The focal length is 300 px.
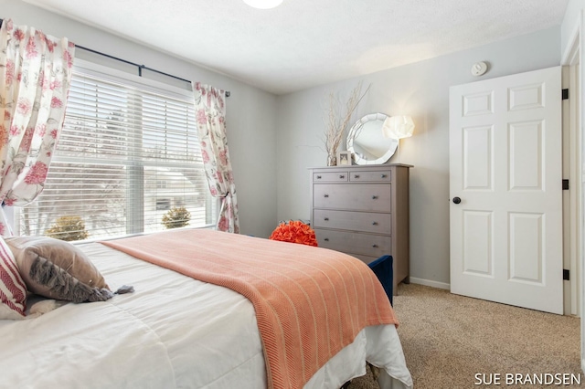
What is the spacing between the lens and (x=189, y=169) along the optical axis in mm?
3393

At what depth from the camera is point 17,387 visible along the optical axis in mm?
575

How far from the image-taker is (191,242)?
1903 mm

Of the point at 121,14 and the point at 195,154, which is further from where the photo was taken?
the point at 195,154

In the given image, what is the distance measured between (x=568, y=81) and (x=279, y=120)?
3.20m

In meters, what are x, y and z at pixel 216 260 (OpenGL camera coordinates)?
(-0.37, -0.32, -1.42)

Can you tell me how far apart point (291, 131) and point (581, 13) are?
10.2ft

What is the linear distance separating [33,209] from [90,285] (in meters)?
1.82

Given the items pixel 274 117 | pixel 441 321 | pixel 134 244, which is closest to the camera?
pixel 134 244

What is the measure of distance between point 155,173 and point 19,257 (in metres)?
2.22

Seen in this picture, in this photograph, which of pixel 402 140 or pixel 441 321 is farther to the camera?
pixel 402 140

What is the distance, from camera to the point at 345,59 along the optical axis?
10.5 ft

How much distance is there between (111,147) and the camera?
271cm

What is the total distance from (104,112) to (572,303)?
4319mm

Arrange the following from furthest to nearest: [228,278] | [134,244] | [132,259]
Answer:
[134,244], [132,259], [228,278]

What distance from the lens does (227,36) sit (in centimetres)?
271

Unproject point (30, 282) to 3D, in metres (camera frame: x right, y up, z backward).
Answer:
(-0.83, -0.28, -0.94)

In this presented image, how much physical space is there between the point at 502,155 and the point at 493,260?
97 centimetres

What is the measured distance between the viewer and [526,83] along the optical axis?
258cm

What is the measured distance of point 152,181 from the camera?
9.93 feet

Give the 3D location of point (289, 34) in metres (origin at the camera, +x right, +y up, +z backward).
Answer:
(-0.03, 1.44, -2.67)

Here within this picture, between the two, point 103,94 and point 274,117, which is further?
point 274,117

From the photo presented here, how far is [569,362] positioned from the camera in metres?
1.80
